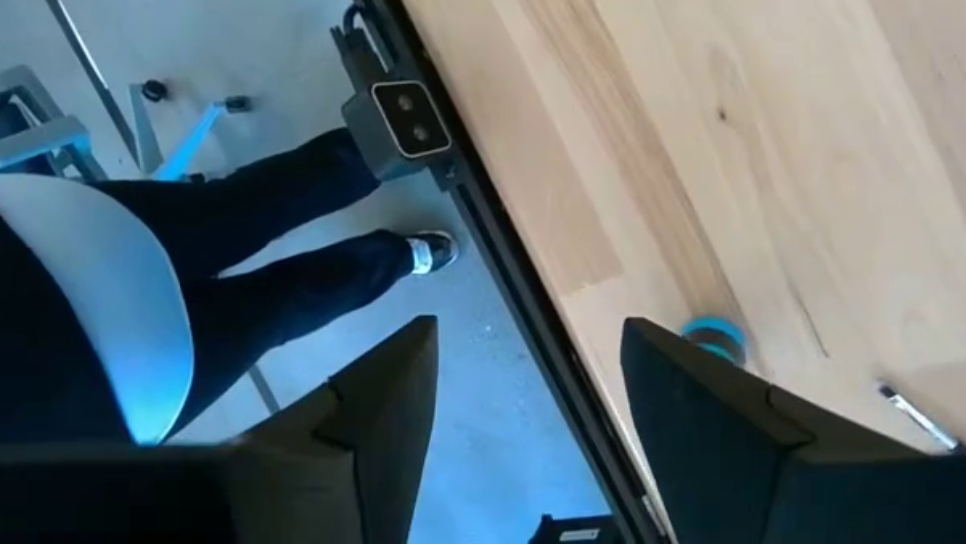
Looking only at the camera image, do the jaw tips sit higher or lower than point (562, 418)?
Higher
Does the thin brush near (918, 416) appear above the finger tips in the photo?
No
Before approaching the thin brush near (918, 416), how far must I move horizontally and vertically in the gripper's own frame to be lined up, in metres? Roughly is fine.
0.19 metres right / 0.10 metres down
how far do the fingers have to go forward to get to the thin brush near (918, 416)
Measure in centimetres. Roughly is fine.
Approx. 10 centimetres
